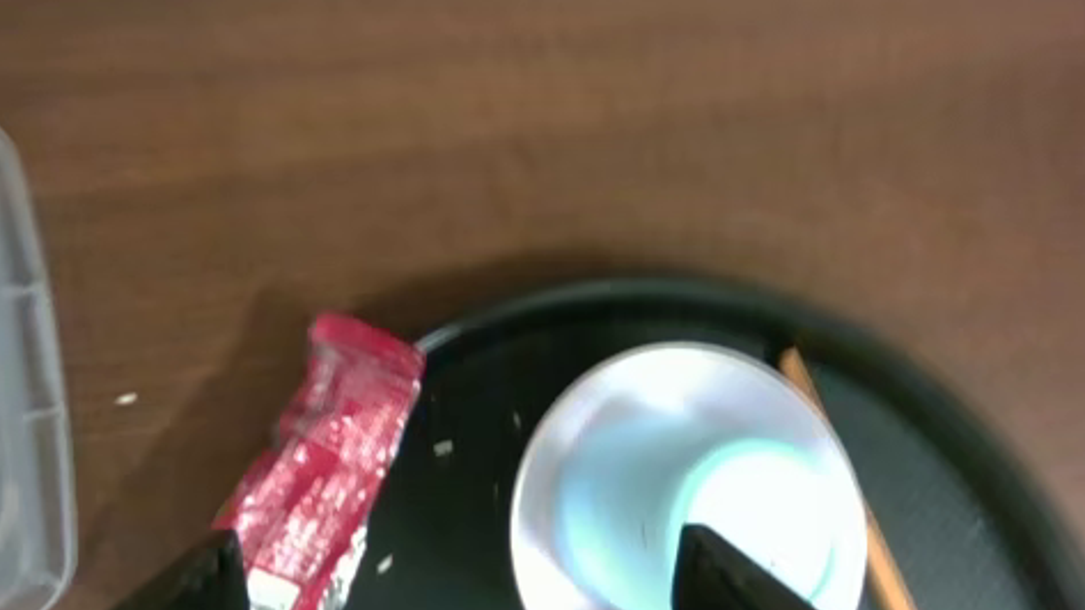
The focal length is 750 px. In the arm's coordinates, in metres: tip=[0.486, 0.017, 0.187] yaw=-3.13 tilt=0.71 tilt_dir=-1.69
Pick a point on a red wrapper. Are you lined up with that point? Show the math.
Red wrapper: pixel (297, 507)
Going straight down, the gripper lands at: (404, 516)
Error right in the picture: about -0.037 m
Error up in the picture: about 0.003 m
Picture right, in the arm's axes = (cos(yaw), sin(yaw)) = (cos(-3.13), sin(-3.13)) = (-1.000, -0.012)
Picture up, in the arm's axes = (-sin(yaw), cos(yaw)) = (0.012, -1.000)
Move = error right * picture right + error up * picture up = -0.037 * (-1.000, -0.012) + 0.003 * (0.012, -1.000) = (0.037, -0.003) m
Goal = tip + move = (0.486, 0.017) + (0.037, -0.003) = (0.523, 0.014) m
Length of the move = sqrt(0.037^2 + (-0.003)^2) = 0.037 m
Lined up (within 0.02 m)? 0.037 >= 0.02, so no
